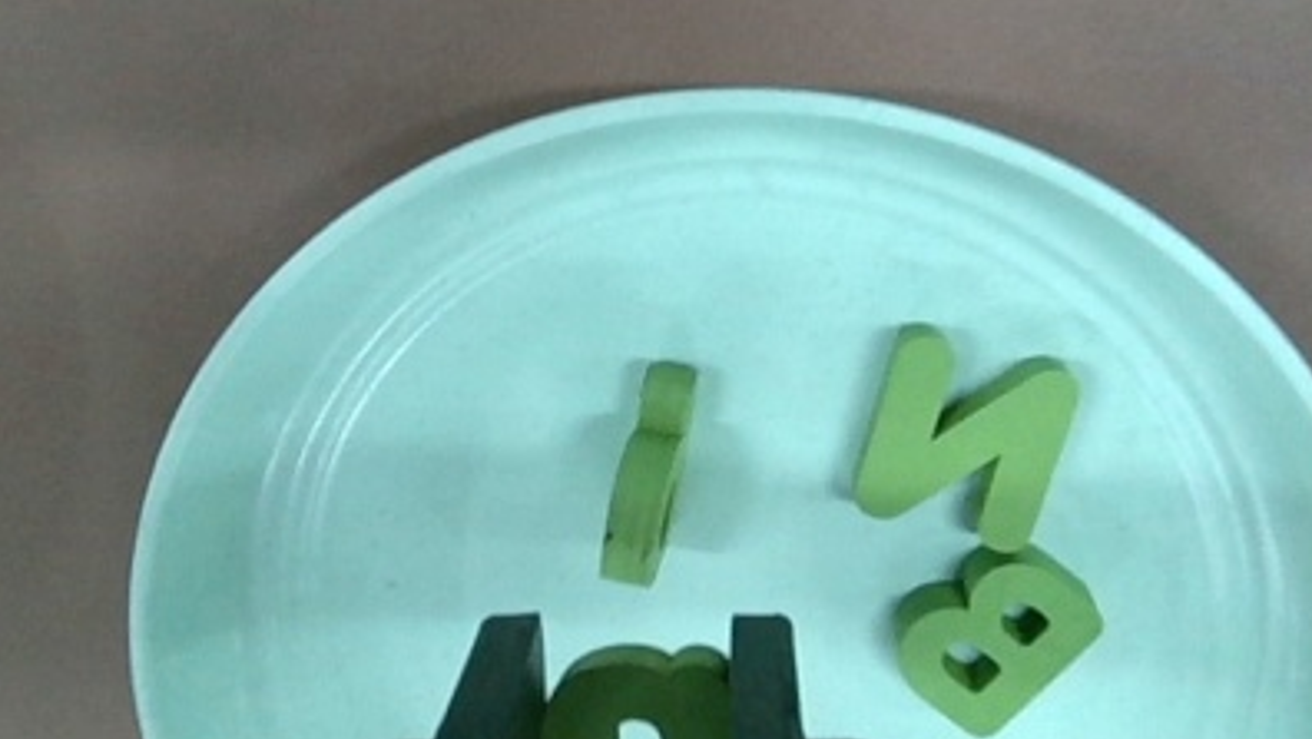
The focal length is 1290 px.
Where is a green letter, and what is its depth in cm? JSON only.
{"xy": [1002, 432], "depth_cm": 20.3}
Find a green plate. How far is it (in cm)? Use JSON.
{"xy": [392, 449], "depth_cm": 21.5}
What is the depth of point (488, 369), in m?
0.21
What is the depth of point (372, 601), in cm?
22.3
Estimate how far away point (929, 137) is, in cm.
17.9
